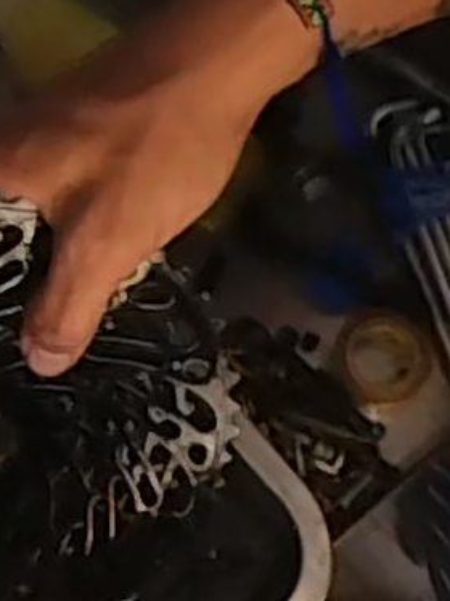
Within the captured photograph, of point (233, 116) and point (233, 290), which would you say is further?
point (233, 290)

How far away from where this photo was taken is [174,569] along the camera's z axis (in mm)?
455

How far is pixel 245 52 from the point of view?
334 mm

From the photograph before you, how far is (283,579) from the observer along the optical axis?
17.82 inches

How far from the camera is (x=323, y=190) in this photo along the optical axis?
50.8 centimetres

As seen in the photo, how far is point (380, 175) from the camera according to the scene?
0.508 metres

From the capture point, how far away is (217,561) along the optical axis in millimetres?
457

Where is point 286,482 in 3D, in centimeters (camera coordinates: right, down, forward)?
(2.4, 7.2, 43.0)

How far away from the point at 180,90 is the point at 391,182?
194mm

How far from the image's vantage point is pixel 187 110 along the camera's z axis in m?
0.335

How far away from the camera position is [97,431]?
0.414m

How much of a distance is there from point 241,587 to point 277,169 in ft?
0.613

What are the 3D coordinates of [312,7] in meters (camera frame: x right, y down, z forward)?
(0.025, -0.082, 0.331)

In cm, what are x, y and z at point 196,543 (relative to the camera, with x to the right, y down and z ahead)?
(-1.2, 10.3, 45.9)

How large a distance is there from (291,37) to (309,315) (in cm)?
18.1

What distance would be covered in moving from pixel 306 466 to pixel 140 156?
0.589ft

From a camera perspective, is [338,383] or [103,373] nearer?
[103,373]

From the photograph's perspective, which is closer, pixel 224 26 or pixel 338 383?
pixel 224 26

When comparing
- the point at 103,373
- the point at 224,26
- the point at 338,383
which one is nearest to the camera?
the point at 224,26

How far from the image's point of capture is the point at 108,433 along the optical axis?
0.416 meters

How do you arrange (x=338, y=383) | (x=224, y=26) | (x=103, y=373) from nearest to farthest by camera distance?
(x=224, y=26) < (x=103, y=373) < (x=338, y=383)

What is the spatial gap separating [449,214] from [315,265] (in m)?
0.062

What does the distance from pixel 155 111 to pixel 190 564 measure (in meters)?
0.207
